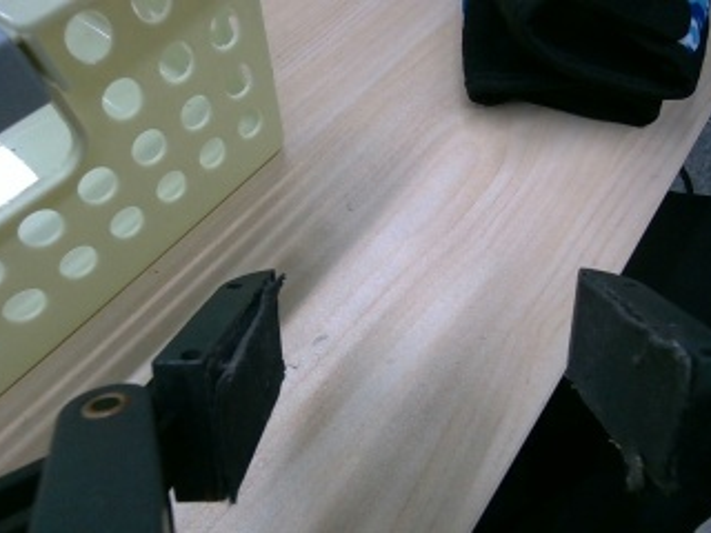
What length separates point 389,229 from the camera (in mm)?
151

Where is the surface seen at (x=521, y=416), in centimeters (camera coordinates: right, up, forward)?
(4.3, -3.9, 12.1)

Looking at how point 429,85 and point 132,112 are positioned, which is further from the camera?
point 429,85

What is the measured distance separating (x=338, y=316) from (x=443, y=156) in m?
0.07

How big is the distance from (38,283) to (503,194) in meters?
0.13

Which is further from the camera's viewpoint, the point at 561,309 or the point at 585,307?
the point at 561,309

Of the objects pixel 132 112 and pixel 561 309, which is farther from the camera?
pixel 561 309

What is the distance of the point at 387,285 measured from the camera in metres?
0.14

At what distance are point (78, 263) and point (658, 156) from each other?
18.2 centimetres

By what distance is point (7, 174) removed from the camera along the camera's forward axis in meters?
0.17

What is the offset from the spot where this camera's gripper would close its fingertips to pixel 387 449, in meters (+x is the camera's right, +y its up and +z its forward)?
(-0.009, -0.038, 0.007)

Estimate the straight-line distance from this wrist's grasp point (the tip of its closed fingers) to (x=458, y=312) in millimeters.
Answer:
27

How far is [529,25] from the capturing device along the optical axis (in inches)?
6.21

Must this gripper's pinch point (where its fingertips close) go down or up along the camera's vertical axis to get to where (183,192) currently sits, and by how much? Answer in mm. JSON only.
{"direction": "up", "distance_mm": 29}

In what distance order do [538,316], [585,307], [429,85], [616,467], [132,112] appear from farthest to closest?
[616,467] → [429,85] → [538,316] → [132,112] → [585,307]

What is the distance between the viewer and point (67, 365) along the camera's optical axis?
13.5 centimetres

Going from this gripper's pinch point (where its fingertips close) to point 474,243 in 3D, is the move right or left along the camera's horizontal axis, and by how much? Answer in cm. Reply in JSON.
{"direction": "right", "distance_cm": 1.9}

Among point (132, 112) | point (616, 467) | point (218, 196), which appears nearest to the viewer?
point (132, 112)

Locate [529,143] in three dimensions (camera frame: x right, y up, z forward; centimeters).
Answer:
(6.2, 4.4, 16.6)

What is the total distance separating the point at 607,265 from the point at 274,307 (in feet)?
0.34

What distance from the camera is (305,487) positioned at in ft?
0.38

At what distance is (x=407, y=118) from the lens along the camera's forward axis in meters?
0.17

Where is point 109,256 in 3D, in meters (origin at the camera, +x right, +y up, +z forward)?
(-0.064, 0.003, 0.131)

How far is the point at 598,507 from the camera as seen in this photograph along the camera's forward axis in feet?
0.69

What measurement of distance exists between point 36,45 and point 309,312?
86 millimetres

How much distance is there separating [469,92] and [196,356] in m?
0.14

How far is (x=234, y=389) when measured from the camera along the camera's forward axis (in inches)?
2.83
